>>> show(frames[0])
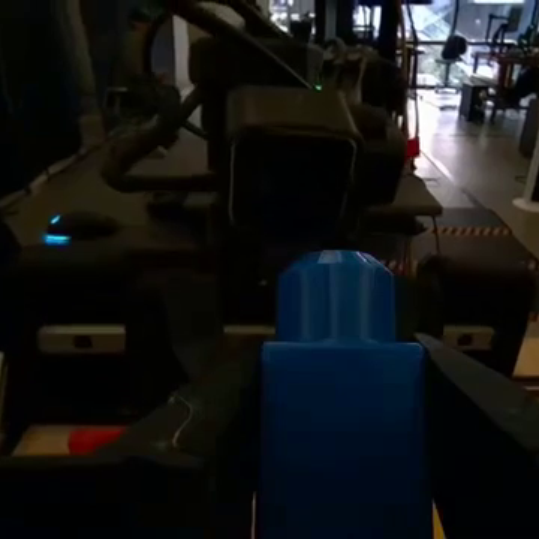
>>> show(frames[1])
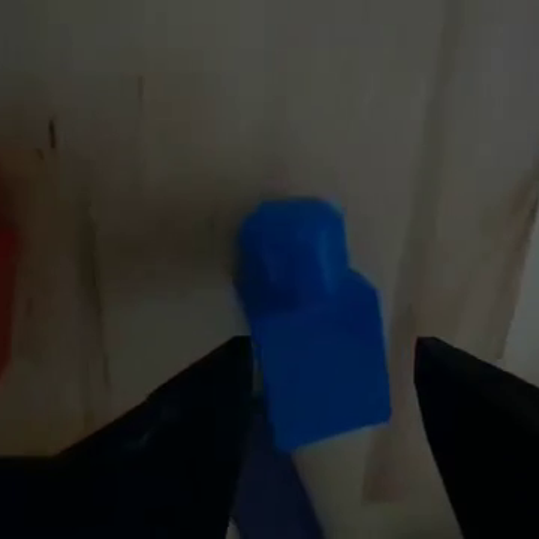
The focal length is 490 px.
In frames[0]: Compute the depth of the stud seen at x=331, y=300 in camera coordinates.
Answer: Roughly 0.092 m.
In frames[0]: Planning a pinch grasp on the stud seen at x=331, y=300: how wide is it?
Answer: Roughly 0.023 m.
